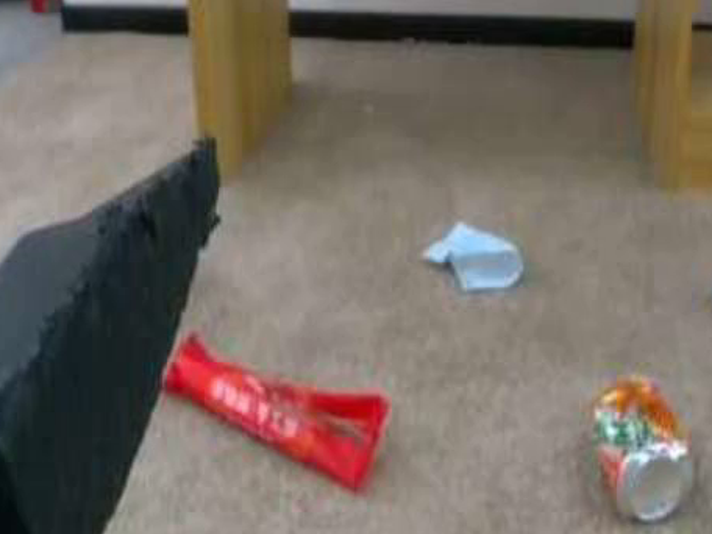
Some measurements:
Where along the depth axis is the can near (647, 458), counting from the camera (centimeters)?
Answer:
It's about 58.7 centimeters away.
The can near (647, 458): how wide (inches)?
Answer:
roughly 2.8 inches
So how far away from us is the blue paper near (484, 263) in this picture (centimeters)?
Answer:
It's roughly 86.5 centimeters from the lens.
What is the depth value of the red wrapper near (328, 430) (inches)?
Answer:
Somewhere near 25.1 inches.
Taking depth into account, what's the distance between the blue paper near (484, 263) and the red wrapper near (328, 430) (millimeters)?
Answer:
That's roughly 280 millimeters.
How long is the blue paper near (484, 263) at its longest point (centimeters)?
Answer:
I'd put the blue paper near (484, 263) at 9.8 centimeters.
